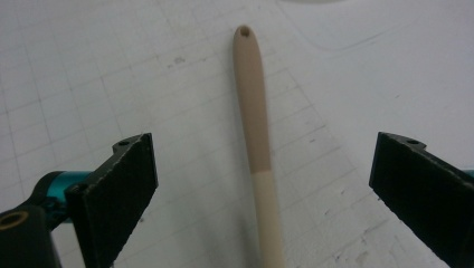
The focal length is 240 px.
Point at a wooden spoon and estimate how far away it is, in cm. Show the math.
Position in the image: (254, 128)
Endpoints: (246, 148), (269, 145)
Apparent size = √((269 - 246)² + (148 - 145)²) = 23 px
Actual size ≈ 1.7 cm
Distance from the camera = focal length · actual size / apparent size = 240 · 1.7 / 23 = 17.7 cm
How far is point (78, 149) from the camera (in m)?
0.173
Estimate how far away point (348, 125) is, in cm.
19.2
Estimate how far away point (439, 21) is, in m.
0.235
